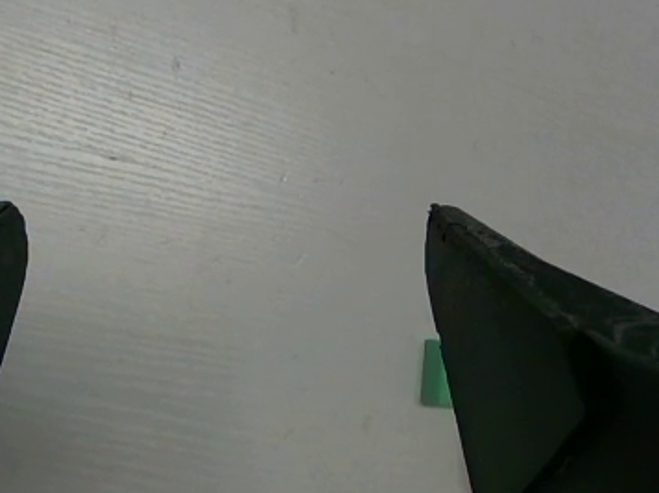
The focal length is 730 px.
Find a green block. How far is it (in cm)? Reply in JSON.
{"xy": [432, 390], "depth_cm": 35.5}
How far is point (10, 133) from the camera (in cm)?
30.2
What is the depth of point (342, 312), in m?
0.34
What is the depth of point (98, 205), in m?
0.31
